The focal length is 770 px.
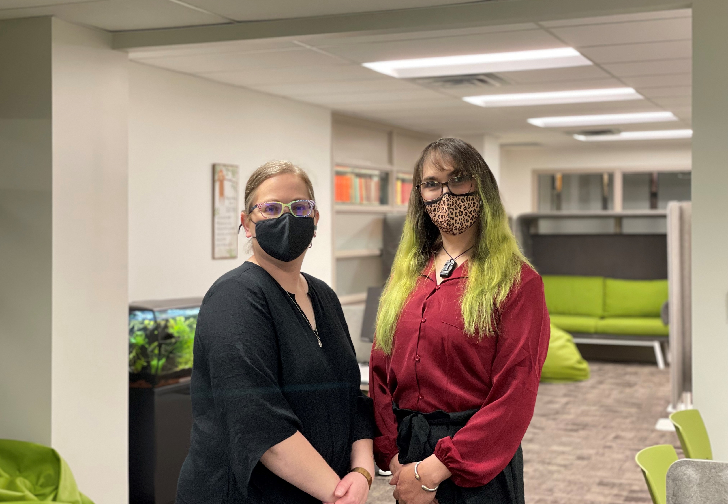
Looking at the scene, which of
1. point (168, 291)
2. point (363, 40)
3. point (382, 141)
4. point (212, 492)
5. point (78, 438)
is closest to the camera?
point (212, 492)

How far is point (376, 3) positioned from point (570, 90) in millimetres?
3139

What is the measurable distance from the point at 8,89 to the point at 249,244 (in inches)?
78.1

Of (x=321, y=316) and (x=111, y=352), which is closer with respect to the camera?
(x=321, y=316)

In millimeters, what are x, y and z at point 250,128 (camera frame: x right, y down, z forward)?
(-880, -956, 5914)

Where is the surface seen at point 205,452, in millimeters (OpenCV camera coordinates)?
(-382, 483, 1841)

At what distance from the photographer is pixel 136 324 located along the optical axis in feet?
13.5

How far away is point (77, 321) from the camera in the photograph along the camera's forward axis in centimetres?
347

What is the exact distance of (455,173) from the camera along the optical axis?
2039mm

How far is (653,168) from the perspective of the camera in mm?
10117

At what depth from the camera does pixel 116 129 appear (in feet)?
12.0

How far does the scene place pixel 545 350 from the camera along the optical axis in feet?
6.45

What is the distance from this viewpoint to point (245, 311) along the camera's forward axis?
178cm

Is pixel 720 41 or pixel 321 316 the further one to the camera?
pixel 720 41

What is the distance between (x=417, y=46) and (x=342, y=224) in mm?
3259

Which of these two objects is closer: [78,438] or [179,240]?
[78,438]

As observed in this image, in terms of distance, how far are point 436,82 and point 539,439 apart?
268cm

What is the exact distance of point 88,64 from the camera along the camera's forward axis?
3486mm

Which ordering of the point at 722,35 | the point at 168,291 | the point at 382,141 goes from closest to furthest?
the point at 722,35
the point at 168,291
the point at 382,141

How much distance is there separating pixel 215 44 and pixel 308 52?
3.53ft

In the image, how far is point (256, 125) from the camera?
598cm

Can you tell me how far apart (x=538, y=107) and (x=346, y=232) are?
2170 mm

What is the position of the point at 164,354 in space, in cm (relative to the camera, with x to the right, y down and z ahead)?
(-107, 55, 411)
